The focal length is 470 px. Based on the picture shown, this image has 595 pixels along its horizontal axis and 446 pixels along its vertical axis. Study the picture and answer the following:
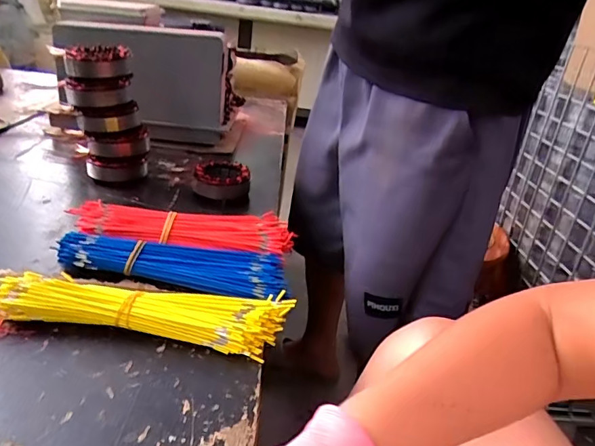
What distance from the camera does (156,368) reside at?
15.79 inches

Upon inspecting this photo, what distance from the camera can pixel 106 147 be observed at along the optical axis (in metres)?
0.673

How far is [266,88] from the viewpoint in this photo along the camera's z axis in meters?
1.352

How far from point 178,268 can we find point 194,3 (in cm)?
229.7

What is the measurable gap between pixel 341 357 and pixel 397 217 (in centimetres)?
63.3

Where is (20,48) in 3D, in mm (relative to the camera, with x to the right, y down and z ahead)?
(-1424, -897, 2422)

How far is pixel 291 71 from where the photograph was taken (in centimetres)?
130.1

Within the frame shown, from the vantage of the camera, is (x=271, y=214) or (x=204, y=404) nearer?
(x=204, y=404)

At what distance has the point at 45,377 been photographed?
38.1 cm

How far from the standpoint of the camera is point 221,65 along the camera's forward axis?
0.845 m

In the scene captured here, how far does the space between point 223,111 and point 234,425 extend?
651mm

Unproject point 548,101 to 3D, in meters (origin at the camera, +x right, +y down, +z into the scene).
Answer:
(0.519, -0.252, 0.974)

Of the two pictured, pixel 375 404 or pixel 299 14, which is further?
pixel 299 14

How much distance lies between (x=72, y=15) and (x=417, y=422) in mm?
932

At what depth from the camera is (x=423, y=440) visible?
0.849ft

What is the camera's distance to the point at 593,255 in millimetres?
842

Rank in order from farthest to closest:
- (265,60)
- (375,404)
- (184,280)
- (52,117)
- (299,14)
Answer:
(299,14)
(265,60)
(52,117)
(184,280)
(375,404)

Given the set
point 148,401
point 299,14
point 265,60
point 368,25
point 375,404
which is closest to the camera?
point 375,404

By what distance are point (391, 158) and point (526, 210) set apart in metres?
0.643

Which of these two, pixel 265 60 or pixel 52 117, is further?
pixel 265 60

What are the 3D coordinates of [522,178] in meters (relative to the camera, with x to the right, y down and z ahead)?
(0.500, -0.099, 1.046)

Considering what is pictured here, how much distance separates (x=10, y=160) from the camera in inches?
29.92

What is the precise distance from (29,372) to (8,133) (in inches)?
25.19
